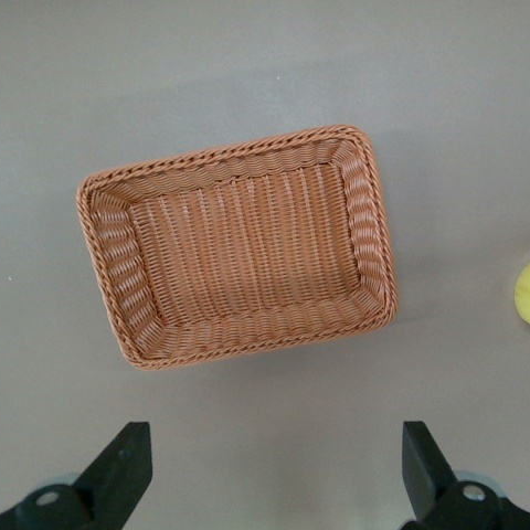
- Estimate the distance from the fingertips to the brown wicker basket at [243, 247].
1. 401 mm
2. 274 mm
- 1.
